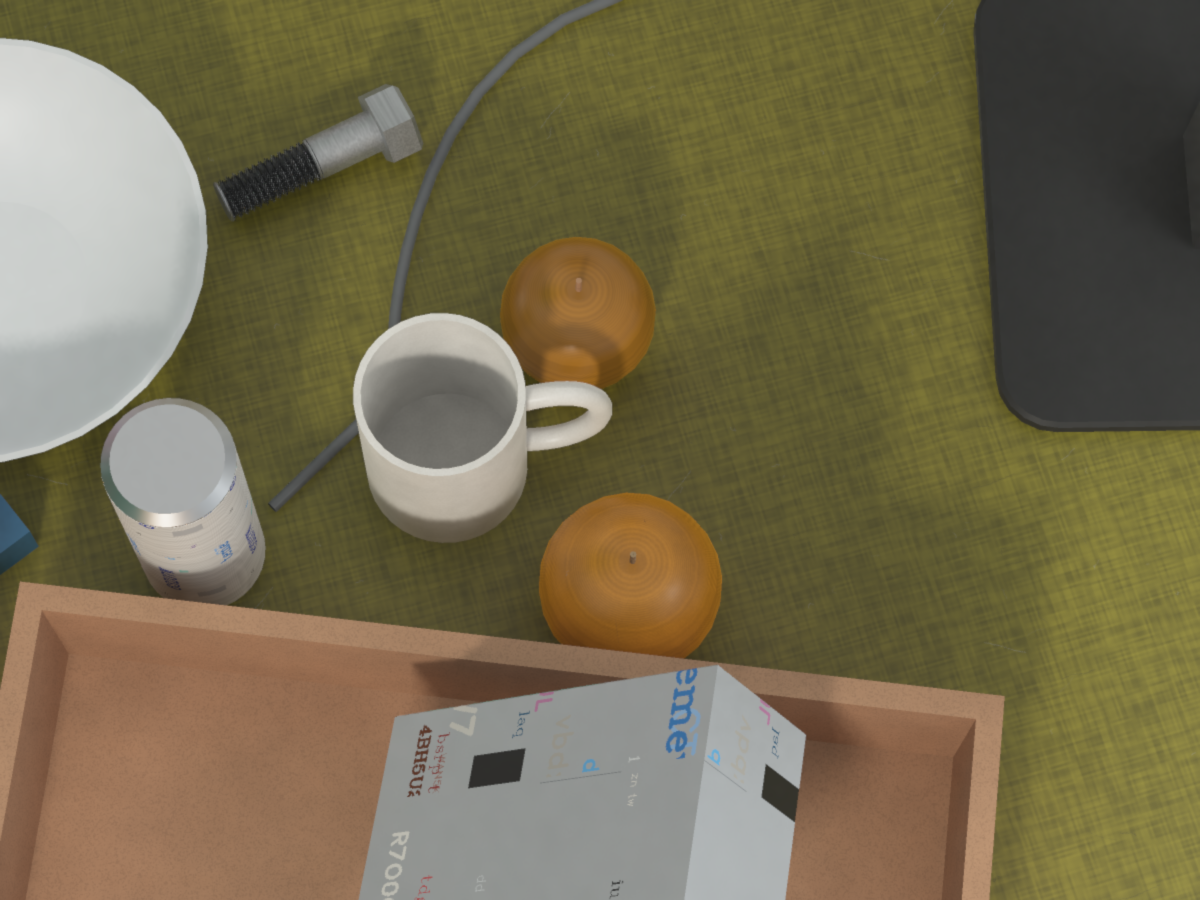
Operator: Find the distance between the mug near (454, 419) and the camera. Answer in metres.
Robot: about 1.32 m
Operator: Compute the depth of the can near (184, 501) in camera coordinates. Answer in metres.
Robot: about 1.17 m
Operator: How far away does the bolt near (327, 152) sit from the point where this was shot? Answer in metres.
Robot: about 1.33 m
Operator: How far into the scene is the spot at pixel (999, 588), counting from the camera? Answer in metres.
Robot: about 1.30 m
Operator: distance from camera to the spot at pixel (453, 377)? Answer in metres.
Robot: about 1.30 m
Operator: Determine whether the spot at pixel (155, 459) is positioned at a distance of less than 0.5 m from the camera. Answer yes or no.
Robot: no
